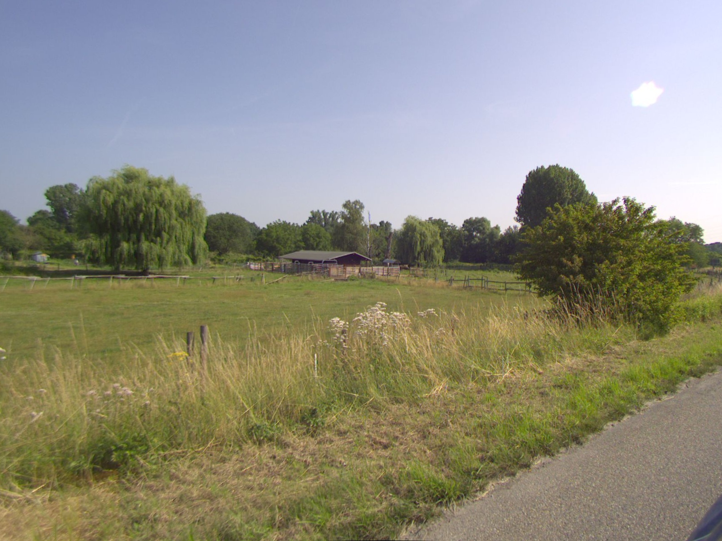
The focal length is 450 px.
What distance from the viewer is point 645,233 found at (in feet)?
42.6

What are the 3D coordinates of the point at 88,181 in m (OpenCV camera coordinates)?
(-32.19, -10.21, 54.62)

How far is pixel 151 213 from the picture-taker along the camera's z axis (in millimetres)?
53845

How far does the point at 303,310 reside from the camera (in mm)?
26199

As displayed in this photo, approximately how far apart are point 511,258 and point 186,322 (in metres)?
13.9

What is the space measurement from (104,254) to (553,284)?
54.8m

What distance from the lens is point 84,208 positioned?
53515 millimetres

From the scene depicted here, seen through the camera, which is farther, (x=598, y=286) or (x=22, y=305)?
(x=22, y=305)

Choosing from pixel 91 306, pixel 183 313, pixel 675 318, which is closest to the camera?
pixel 675 318

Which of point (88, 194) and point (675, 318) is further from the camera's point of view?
point (88, 194)

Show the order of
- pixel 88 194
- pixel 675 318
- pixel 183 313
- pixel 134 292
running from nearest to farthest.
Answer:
1. pixel 675 318
2. pixel 183 313
3. pixel 134 292
4. pixel 88 194

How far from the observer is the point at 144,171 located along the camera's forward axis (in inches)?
2274

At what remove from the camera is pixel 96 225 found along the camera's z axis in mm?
54367

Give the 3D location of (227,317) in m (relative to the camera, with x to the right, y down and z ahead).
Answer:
(-6.76, 2.30, 23.13)

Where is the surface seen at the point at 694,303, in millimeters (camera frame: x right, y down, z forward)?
(9742, 932, 12633)

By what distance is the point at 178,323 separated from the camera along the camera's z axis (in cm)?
2127

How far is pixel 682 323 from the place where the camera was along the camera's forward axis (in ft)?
39.3

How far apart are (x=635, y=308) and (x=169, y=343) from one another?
14.8 m

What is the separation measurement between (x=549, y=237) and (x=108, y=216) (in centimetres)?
5388

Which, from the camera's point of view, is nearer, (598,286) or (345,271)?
(598,286)

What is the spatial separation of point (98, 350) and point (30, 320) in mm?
9531

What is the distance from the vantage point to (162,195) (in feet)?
181

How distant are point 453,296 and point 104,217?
43.2m
